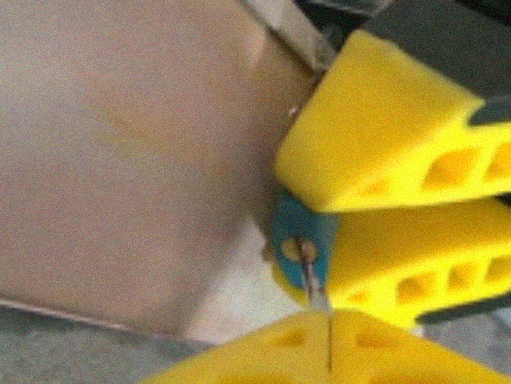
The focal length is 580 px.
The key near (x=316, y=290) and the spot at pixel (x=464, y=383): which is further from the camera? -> the key near (x=316, y=290)
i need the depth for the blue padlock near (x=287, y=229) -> 4.9 inches
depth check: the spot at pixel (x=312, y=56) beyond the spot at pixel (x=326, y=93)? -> yep
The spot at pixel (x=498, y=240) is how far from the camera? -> 5.1 inches
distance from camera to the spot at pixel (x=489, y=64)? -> 4.5 inches
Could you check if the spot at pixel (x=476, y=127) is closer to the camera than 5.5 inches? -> yep
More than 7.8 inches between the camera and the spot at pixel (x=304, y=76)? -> nope
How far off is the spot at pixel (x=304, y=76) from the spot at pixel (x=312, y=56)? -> 0.2 inches
